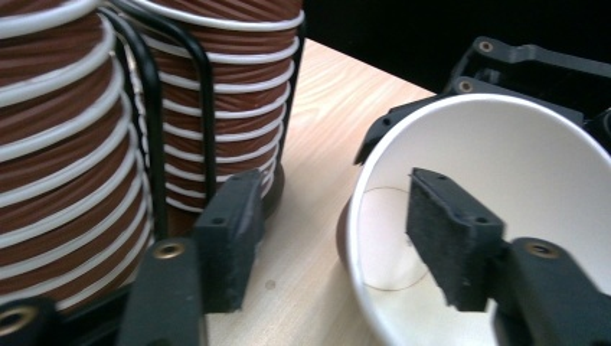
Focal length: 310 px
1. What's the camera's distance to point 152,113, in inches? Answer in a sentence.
Seen from the camera, point 152,113 lies at a depth of 4.5 inches.
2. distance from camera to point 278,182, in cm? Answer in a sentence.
Point 278,182 appears at a camera distance of 23.8 centimeters.
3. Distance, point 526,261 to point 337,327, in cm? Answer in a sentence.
The distance of point 526,261 from point 337,327 is about 13.8 centimeters.
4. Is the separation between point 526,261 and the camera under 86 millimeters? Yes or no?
yes
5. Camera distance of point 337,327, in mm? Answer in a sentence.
The camera is separated from point 337,327 by 177 millimeters.
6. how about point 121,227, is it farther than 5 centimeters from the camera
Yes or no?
yes
